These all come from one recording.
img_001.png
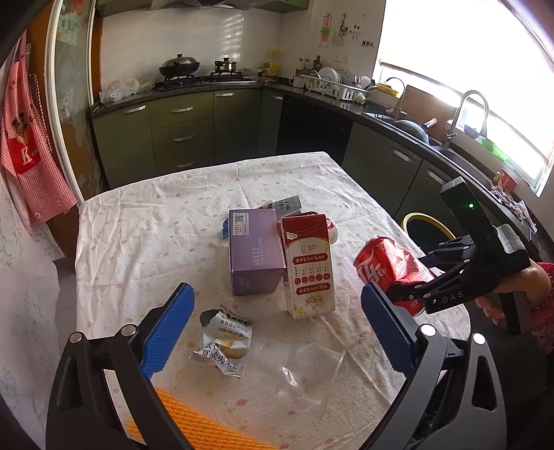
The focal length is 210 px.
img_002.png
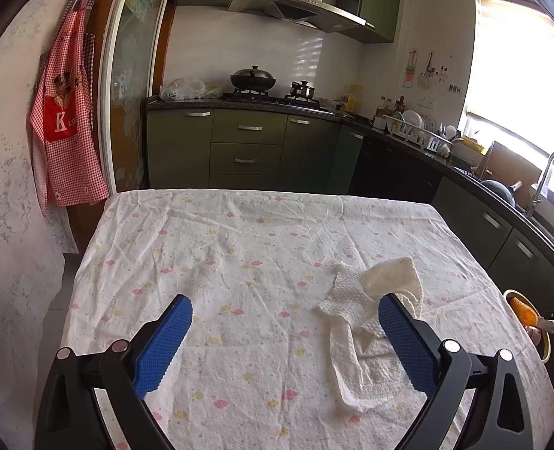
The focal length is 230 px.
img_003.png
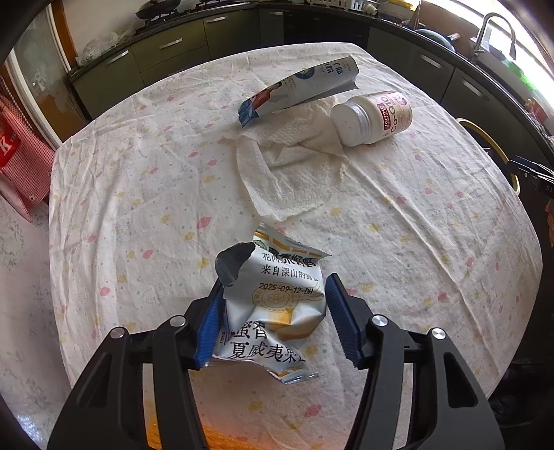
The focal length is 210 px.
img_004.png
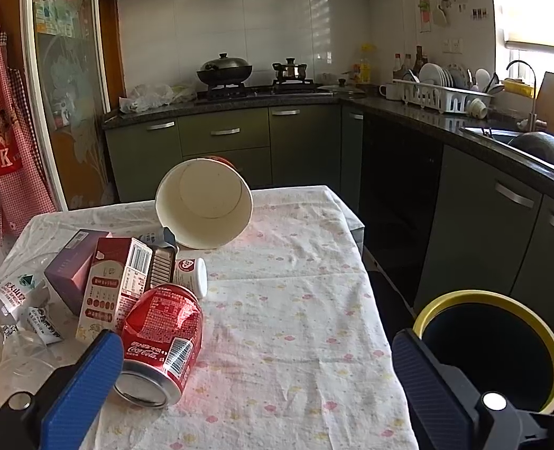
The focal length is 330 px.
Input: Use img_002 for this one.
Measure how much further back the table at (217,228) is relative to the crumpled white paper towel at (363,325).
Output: That's about 10.0 centimetres.
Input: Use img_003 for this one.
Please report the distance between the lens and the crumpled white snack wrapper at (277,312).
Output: Roughly 9.3 centimetres.
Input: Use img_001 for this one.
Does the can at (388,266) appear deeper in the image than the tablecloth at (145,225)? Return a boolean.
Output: False
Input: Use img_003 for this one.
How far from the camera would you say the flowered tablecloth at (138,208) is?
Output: Depth: 15.4 centimetres.
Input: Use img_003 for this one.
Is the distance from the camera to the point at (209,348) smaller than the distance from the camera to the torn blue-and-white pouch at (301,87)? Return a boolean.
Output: True
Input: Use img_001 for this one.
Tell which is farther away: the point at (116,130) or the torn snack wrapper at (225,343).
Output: The point at (116,130) sits farther back.
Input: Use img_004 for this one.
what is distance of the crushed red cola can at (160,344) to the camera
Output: Close to 23.5 centimetres.
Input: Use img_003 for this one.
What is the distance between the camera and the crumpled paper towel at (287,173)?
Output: That's 16.2 centimetres.
